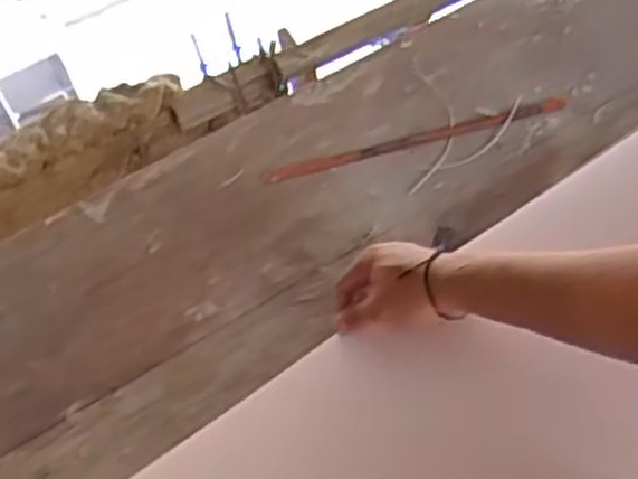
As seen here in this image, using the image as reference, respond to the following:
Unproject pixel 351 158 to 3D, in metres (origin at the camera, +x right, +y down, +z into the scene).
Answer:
(0.031, -0.078, 0.864)

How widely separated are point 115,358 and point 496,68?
0.462 metres

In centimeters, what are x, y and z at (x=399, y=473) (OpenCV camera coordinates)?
(6.3, 18.2, 69.6)

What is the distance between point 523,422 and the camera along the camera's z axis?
682 millimetres

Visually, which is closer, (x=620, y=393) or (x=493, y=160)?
(x=620, y=393)

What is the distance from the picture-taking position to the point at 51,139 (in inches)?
48.42

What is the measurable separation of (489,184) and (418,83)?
139 mm

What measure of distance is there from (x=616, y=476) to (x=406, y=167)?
34.0 centimetres

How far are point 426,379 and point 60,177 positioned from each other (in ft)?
2.354

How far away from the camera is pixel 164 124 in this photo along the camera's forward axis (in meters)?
1.274

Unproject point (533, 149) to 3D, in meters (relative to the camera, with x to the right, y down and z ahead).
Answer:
(0.204, -0.085, 0.846)

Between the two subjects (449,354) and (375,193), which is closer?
(449,354)

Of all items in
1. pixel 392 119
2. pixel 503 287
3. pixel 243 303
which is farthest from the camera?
pixel 392 119

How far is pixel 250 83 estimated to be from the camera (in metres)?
1.272

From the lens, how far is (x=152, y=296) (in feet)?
2.636

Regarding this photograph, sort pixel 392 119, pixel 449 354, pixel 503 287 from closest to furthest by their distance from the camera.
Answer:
1. pixel 503 287
2. pixel 449 354
3. pixel 392 119

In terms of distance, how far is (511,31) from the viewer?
3.022 ft

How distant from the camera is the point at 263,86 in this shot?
1.282 metres

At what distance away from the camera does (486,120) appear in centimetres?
86.8

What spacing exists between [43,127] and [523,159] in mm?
705

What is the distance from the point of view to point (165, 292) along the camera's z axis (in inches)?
31.63

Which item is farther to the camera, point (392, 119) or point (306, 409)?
point (392, 119)

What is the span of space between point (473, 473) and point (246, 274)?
26.5cm
